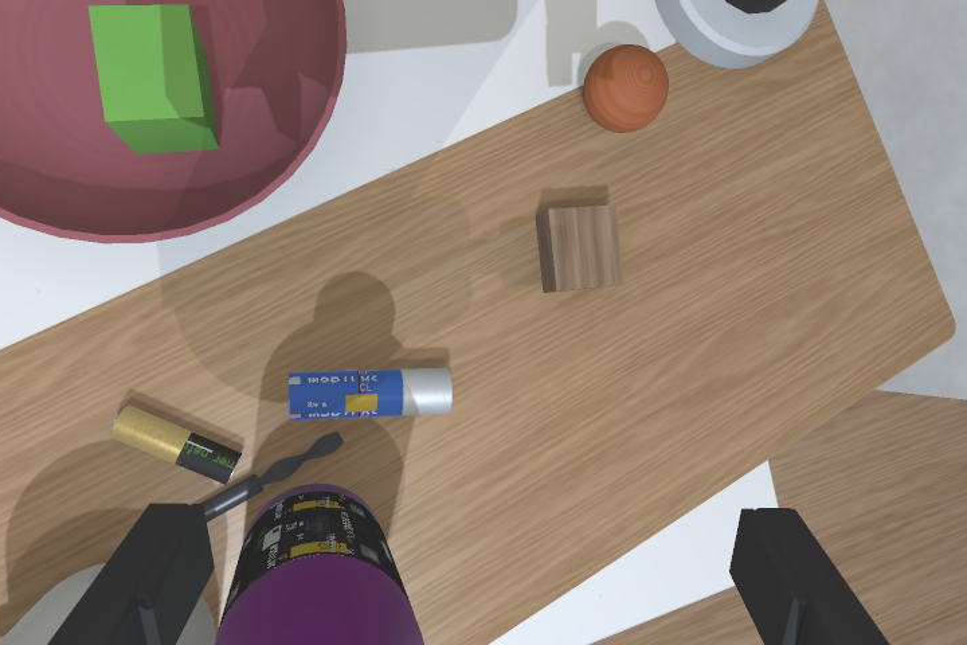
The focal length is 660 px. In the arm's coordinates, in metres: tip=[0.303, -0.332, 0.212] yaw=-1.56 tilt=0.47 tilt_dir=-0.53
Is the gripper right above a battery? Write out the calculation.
Battery: pixel (368, 394)
Where the gripper would land: (372, 411)
Gap right in the image ≈ -0.002 m
Gap up in the image ≈ 0.008 m
Image right, in the arm's axes = (cos(yaw), sin(yaw)) = (cos(-1.56), sin(-1.56)) = (0.011, -1.000)
Image up, in the arm's axes = (-sin(yaw), cos(yaw)) = (1.000, 0.011)
Move = gap right · image right + gap up · image up = -0.002 · (0.011, -1.000) + 0.008 · (1.000, 0.011) = (0.008, 0.002) m
Target = tip + move = (0.303, -0.332) + (0.008, 0.002) = (0.311, -0.330) m
Distance to move = √(0.008² + 0.002²) = 0.008 m
Lined up (within 0.02 m)? 0.008 < 0.02, so yes
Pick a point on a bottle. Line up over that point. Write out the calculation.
Bottle: pixel (317, 577)
Where the gripper would land: (372, 411)
Gap right in the image ≈ -0.024 m
Gap up in the image ≈ -0.035 m
Image right, in the arm's axes = (cos(yaw), sin(yaw)) = (cos(-1.56), sin(-1.56)) = (0.011, -1.000)
Image up, in the arm's axes = (-sin(yaw), cos(yaw)) = (1.000, 0.011)
Move = gap right · image right + gap up · image up = -0.024 · (0.011, -1.000) + (-0.035) · (1.000, 0.011) = (-0.035, 0.024) m
Target = tip + move = (0.303, -0.332) + (-0.035, 0.024) = (0.268, -0.308) m
Distance to move = √((-0.035)² + 0.024²) = 0.042 m
Lined up already (within 0.02 m)? 0.042 ≥ 0.02, so no
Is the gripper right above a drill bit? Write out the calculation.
Drill bit: pixel (267, 477)
Where the gripper would land: (372, 411)
Gap right in the image ≈ -0.043 m
Gap up in the image ≈ -0.029 m
Image right, in the arm's axes = (cos(yaw), sin(yaw)) = (cos(-1.56), sin(-1.56)) = (0.011, -1.000)
Image up, in the arm's axes = (-sin(yaw), cos(yaw)) = (1.000, 0.011)
Move = gap right · image right + gap up · image up = -0.043 · (0.011, -1.000) + (-0.029) · (1.000, 0.011) = (-0.029, 0.043) m
Target = tip + move = (0.303, -0.332) + (-0.029, 0.043) = (0.274, -0.289) m
Distance to move = √((-0.029)² + 0.043²) = 0.052 m
Lined up (within 0.02 m)? 0.052 ≥ 0.02, so no
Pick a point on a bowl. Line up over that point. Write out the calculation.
Bowl: pixel (50, 135)
Where the gripper would land: (372, 411)
Gap right in the image ≈ -0.129 m
Gap up in the image ≈ 0.113 m
Image right, in the arm's axes = (cos(yaw), sin(yaw)) = (cos(-1.56), sin(-1.56)) = (0.011, -1.000)
Image up, in the arm's axes = (-sin(yaw), cos(yaw)) = (1.000, 0.011)
Move = gap right · image right + gap up · image up = -0.129 · (0.011, -1.000) + 0.113 · (1.000, 0.011) = (0.112, 0.130) m
Target = tip + move = (0.303, -0.332) + (0.112, 0.130) = (0.415, -0.202) m
Distance to move = √(0.112² + 0.130²) = 0.172 m
Lined up already (within 0.02 m)? 0.172 ≥ 0.02, so no
